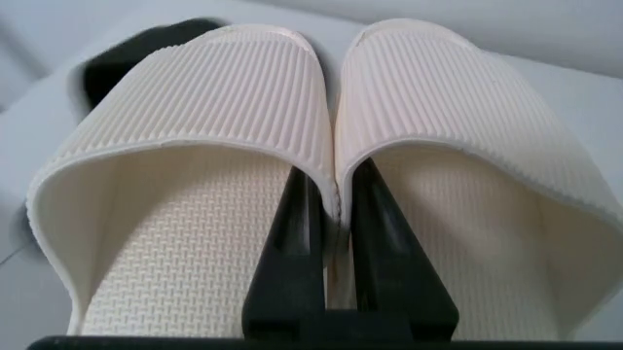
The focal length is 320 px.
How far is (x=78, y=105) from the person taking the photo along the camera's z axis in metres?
0.298

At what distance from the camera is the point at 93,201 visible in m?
0.118

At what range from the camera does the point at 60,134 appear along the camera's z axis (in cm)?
27.9

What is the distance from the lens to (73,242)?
0.111 m

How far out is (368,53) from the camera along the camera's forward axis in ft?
0.464

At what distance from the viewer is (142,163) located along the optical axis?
0.440 feet

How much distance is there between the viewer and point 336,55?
0.340m

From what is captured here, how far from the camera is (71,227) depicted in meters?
0.110
